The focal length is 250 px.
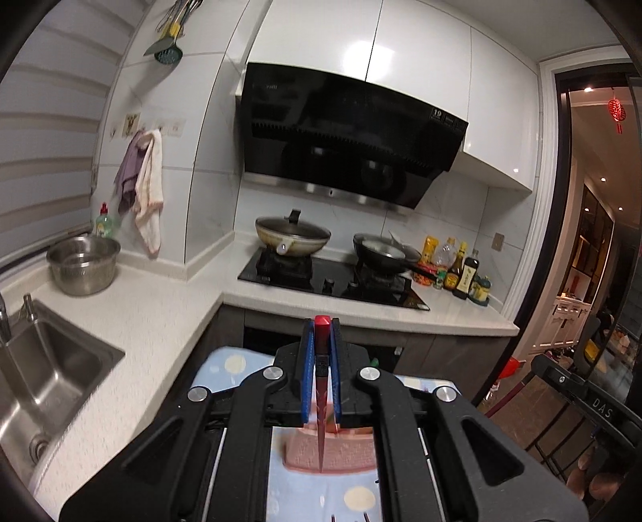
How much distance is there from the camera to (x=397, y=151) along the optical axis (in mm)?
895

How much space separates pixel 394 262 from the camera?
3.165 feet

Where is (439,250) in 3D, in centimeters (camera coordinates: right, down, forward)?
(69.9, -5.9, 135.3)

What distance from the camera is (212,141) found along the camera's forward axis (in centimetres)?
71.0

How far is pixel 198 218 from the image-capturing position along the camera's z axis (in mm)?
765

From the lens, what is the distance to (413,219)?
1316mm

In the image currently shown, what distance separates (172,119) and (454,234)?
60.18 inches

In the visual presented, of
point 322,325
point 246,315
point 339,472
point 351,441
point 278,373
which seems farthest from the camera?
point 246,315

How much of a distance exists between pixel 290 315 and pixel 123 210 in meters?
0.675

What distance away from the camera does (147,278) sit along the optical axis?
2.167 feet

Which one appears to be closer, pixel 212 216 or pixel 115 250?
pixel 115 250

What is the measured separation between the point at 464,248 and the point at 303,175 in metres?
0.926

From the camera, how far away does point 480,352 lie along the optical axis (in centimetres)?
92.1

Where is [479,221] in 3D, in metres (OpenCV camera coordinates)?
(1.016, -0.249, 1.341)

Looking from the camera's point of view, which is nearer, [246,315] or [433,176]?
[246,315]

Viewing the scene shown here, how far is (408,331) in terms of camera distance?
2.705ft

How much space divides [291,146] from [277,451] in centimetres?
108.2
